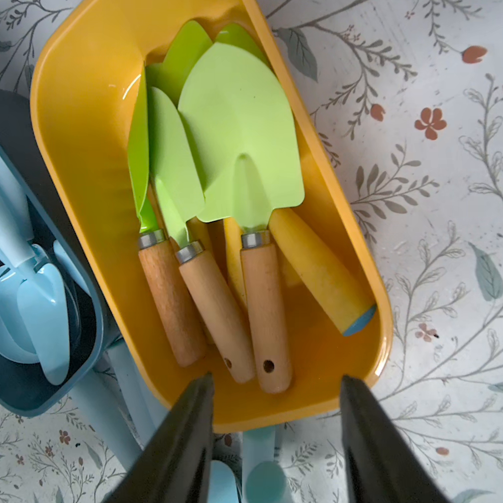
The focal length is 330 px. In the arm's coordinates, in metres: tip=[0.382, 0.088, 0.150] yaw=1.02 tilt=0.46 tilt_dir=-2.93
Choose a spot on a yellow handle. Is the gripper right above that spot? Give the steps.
Yellow handle: at (346, 300)
Where the gripper would land: (338, 284)
Offset right in the picture ≈ 0.005 m
Offset up in the picture ≈ -0.006 m
Picture right, in the arm's axes = (cos(yaw), sin(yaw)) = (cos(1.02), sin(1.02)) = (0.523, 0.852)
Picture up, in the arm's axes = (-sin(yaw), cos(yaw)) = (-0.852, 0.523)
Move = offset right · picture right + offset up · picture up = 0.005 · (0.523, 0.852) + (-0.006) · (-0.852, 0.523) = (0.008, 0.001) m
Target = tip + move = (0.382, 0.088) + (0.008, 0.001) = (0.390, 0.089) m
Distance to move = √(0.008² + 0.001²) = 0.008 m
Lined up (within 0.02 m)? 0.008 < 0.02, so yes
